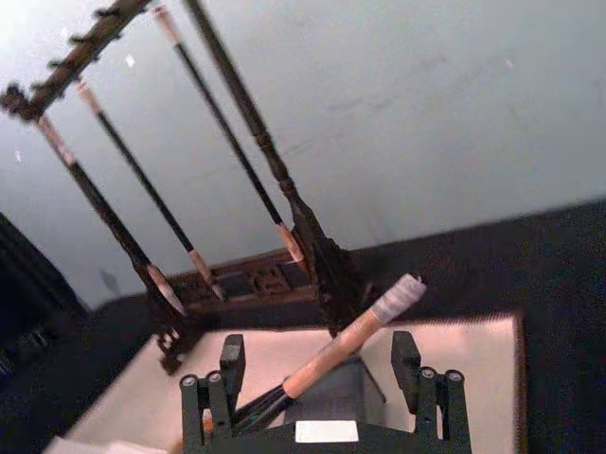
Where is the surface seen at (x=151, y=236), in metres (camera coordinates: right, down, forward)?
(-0.287, 0.018, 0.717)

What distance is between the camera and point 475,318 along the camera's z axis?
0.300m

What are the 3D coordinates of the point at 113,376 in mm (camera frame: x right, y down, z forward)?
(-275, 220, 542)

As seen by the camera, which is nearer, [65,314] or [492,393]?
[492,393]

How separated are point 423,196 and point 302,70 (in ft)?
0.657

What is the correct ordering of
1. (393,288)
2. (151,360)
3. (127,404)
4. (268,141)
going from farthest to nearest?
1. (151,360)
2. (127,404)
3. (268,141)
4. (393,288)

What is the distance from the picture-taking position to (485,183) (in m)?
0.399

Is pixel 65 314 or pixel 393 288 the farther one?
pixel 65 314

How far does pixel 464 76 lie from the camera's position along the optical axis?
354 millimetres

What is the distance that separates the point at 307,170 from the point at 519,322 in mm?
300

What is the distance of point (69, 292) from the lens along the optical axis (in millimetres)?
994

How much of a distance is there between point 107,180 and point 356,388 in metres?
0.613

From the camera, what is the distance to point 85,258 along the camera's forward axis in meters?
0.877

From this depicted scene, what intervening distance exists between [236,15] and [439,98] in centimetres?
24.0

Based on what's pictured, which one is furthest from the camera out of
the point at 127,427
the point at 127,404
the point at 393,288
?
the point at 127,404

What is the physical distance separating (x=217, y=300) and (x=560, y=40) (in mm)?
413

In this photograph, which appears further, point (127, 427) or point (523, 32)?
point (127, 427)

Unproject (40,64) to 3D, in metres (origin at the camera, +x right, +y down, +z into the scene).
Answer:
(-0.412, -0.258, 0.584)

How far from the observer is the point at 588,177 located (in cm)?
35.4

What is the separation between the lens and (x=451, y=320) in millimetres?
313

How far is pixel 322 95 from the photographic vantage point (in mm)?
421

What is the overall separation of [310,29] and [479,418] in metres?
0.377

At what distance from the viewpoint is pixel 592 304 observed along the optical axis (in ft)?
0.873
